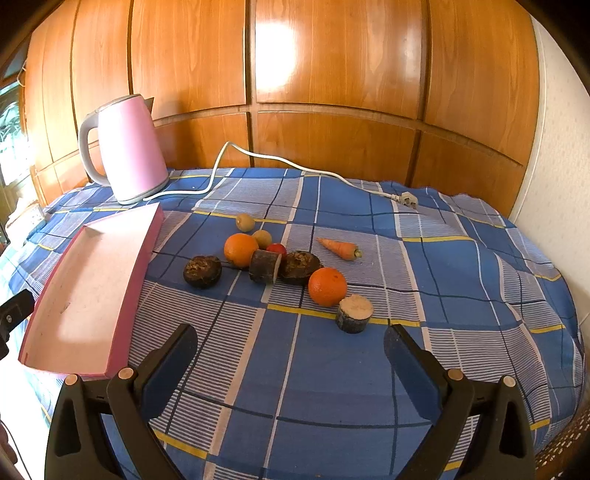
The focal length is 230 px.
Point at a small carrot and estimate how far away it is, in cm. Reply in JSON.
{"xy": [339, 247], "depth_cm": 27.6}
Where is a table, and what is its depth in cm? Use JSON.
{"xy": [369, 369], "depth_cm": 16.8}
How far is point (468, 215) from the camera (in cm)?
38.7
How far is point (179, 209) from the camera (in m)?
0.362
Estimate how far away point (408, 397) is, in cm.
14.3
